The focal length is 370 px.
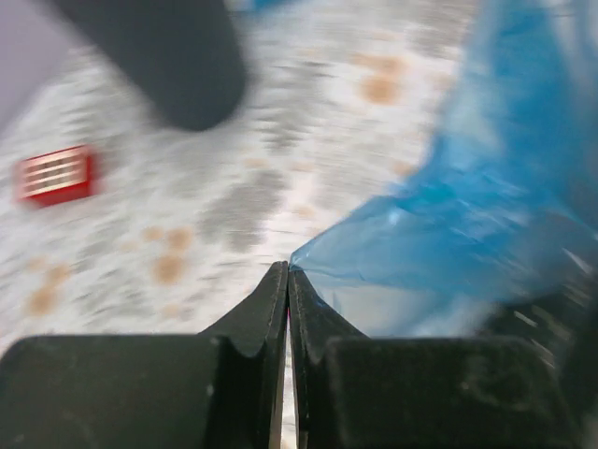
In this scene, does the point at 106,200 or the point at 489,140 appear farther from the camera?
the point at 106,200

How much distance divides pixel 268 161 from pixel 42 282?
13.75 inches

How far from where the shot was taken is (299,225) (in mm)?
456

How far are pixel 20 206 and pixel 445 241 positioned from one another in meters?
0.591

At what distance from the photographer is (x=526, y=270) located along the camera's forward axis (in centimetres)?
41.0

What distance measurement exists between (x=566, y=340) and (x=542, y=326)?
0.082ft

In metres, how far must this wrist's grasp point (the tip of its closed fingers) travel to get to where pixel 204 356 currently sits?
0.118

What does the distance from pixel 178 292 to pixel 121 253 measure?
0.101 m

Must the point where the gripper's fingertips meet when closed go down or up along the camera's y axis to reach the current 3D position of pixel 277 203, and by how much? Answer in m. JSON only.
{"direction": "up", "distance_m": 0.049}

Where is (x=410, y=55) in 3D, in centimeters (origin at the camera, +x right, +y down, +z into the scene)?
(16.1, -23.2, 49.1)

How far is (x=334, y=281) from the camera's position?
440 mm

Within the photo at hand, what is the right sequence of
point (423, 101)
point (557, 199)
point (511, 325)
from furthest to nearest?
1. point (423, 101)
2. point (557, 199)
3. point (511, 325)

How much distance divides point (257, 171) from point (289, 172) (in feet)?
0.140

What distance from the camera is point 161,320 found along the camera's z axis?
45.4 cm

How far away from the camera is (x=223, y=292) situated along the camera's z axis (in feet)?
1.477

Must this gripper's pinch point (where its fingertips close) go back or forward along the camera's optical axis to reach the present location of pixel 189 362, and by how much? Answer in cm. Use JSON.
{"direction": "back", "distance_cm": 11.7}

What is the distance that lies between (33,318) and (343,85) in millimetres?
520

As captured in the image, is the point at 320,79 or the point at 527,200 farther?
the point at 320,79

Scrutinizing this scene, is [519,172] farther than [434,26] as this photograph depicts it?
No

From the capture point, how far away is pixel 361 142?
1.544 feet

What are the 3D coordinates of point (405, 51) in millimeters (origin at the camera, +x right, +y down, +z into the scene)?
(154, -239, 494)

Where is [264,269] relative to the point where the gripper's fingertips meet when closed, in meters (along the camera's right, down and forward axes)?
(-0.031, 0.033, 0.300)

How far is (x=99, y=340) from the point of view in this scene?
0.034 m

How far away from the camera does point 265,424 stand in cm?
6.6

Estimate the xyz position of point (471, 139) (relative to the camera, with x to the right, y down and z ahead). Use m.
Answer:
(0.222, -0.109, 0.450)

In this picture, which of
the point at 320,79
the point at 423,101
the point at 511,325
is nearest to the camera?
the point at 511,325

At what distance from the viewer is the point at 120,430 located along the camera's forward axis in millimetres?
28
